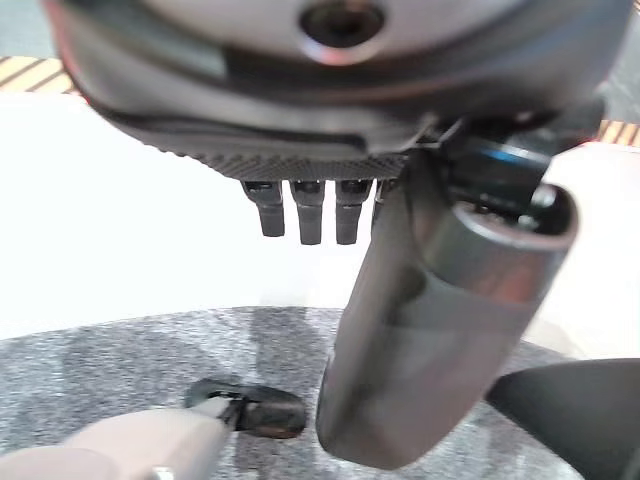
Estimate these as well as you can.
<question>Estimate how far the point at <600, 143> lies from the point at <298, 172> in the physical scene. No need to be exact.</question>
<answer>Roughly 103 centimetres.</answer>
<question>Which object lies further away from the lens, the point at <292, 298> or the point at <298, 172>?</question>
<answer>The point at <292, 298>.</answer>
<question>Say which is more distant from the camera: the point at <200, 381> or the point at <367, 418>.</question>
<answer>The point at <200, 381>.</answer>
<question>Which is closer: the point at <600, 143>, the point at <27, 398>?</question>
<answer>The point at <27, 398>.</answer>
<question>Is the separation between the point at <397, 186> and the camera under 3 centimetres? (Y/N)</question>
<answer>N.</answer>
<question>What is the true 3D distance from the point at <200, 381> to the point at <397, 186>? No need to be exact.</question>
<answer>Roughly 50 centimetres.</answer>
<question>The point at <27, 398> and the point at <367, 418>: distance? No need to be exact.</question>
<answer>Roughly 56 centimetres.</answer>
